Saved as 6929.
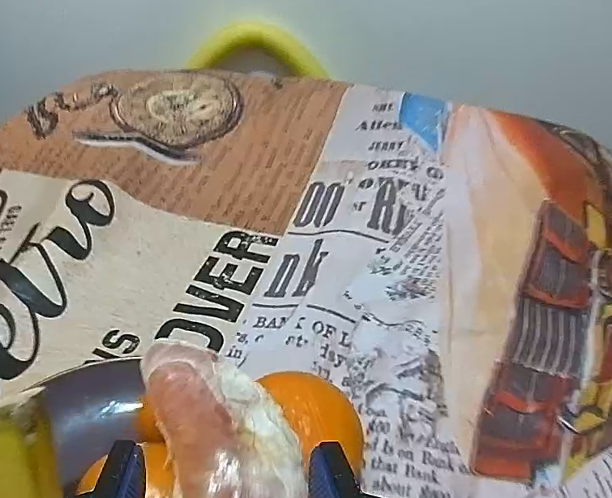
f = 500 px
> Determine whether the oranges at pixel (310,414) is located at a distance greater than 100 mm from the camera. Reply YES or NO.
YES.
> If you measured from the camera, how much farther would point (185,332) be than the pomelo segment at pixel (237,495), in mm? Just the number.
147
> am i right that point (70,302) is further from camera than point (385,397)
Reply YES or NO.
YES.
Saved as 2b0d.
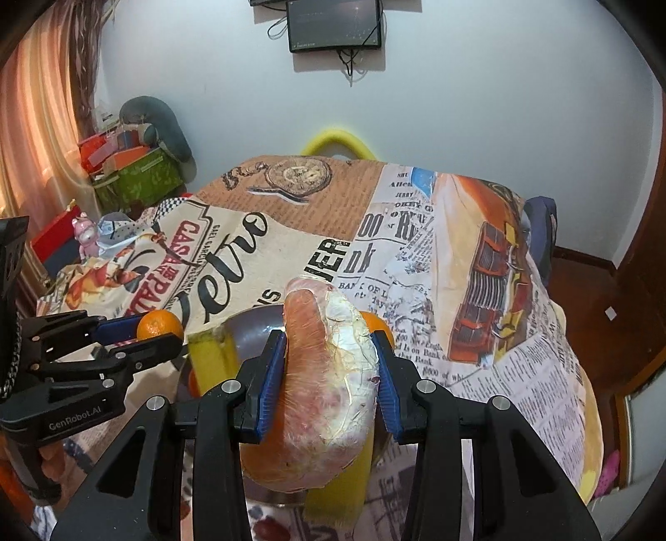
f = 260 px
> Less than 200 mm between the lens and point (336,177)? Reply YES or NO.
NO.
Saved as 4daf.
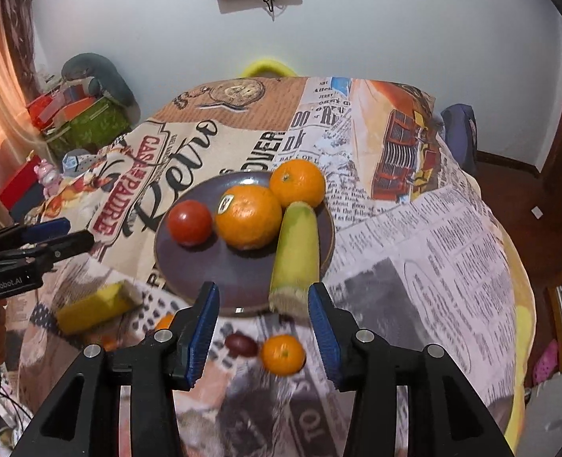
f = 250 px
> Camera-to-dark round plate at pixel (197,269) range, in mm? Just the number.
238
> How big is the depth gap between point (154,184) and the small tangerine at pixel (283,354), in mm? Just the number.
173
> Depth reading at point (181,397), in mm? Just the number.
154
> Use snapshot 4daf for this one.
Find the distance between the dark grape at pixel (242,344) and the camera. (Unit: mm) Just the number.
180
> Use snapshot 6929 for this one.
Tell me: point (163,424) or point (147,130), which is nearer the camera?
point (163,424)
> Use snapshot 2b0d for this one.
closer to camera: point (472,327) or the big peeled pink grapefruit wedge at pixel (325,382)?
big peeled pink grapefruit wedge at pixel (325,382)
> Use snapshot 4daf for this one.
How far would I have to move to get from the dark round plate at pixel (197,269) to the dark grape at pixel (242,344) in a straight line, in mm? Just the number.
95
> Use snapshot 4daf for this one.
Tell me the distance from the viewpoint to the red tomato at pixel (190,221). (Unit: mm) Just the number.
235
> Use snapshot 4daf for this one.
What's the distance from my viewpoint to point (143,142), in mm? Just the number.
420
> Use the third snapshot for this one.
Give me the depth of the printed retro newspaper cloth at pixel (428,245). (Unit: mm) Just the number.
235
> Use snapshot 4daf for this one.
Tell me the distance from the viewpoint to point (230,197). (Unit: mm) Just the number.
227
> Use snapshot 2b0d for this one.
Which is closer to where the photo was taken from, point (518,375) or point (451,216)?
point (518,375)
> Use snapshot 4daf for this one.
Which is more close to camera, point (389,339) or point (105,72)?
point (389,339)
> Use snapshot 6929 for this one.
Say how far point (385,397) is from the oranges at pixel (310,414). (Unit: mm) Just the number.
80
